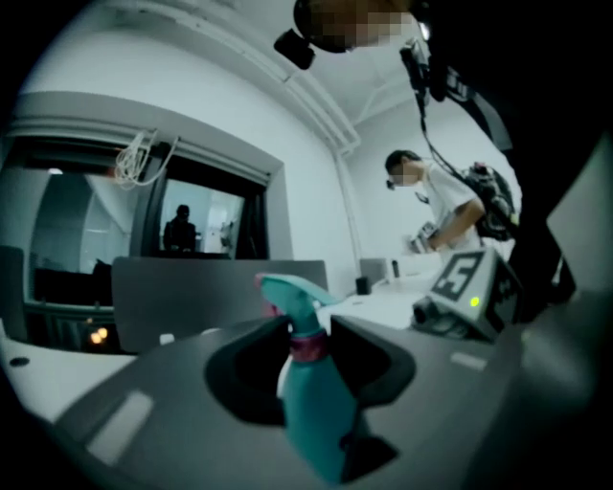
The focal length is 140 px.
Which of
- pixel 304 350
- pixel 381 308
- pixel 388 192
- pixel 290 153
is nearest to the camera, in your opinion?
pixel 304 350

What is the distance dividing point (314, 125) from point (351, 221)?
1.415 metres

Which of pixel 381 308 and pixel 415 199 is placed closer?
pixel 381 308

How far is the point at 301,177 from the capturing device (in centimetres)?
113.8

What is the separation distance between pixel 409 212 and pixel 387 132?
1.367 meters

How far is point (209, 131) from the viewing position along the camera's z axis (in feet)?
1.950

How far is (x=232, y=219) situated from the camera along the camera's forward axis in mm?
1098

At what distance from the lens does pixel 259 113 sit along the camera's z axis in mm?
902

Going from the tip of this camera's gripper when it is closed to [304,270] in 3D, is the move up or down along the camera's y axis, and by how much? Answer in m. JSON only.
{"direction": "down", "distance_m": 0.058}

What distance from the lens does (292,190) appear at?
1003mm

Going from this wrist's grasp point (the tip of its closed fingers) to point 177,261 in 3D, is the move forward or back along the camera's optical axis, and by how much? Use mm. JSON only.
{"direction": "forward", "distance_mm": 186}

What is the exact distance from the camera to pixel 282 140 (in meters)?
1.055

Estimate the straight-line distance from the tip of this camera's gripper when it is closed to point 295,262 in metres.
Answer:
0.478

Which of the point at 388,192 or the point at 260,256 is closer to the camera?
the point at 260,256

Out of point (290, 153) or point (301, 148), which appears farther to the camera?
point (301, 148)

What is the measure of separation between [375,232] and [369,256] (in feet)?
1.179

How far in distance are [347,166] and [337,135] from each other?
0.565 metres

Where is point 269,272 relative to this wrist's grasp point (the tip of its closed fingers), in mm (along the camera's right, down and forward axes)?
(-141, 44, 381)

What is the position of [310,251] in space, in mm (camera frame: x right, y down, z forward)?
(21, 47, 999)

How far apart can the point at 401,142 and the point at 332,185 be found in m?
1.337

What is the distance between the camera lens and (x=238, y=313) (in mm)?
384

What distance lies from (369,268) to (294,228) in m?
0.682

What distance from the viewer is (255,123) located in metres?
0.844

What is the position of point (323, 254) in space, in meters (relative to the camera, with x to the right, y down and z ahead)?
(0.122, 0.076, 1.126)

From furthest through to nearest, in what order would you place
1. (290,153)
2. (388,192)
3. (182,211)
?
(388,192)
(290,153)
(182,211)

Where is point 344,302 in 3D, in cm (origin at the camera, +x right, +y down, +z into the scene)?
(20.5, 32.9, 76.5)

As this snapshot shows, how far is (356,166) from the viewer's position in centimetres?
210.7
